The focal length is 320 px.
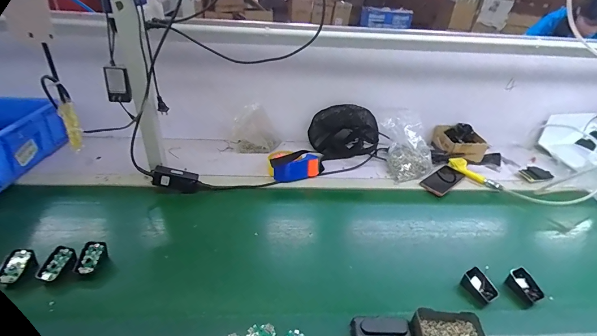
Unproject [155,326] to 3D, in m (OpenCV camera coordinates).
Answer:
(-0.265, 0.294, 0.585)

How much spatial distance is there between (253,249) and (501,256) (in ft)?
2.41

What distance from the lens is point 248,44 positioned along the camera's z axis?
1.01 m

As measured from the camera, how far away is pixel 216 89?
1.14 m

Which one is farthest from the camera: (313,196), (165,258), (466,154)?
(466,154)

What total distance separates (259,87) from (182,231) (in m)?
0.65

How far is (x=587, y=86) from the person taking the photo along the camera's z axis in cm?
111.6

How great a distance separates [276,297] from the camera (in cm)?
63.9

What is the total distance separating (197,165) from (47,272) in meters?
0.53

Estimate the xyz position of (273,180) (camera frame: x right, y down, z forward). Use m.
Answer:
(-0.076, 0.037, 0.952)

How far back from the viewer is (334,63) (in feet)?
4.03

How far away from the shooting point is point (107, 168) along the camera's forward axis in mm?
1049

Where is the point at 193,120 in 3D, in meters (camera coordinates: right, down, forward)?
(-0.403, -0.180, 1.206)

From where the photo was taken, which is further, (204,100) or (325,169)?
(204,100)

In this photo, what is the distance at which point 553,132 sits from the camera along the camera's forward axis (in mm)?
1231

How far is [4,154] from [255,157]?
68.3 cm

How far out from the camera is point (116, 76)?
753 mm

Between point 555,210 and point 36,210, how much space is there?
1.47m

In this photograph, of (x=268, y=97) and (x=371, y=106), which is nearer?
(x=268, y=97)

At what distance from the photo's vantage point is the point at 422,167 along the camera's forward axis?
3.343 ft

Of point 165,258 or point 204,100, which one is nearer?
point 165,258

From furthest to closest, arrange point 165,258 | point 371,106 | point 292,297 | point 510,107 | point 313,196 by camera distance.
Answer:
point 371,106
point 510,107
point 313,196
point 165,258
point 292,297

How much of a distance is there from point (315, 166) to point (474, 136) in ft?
2.04
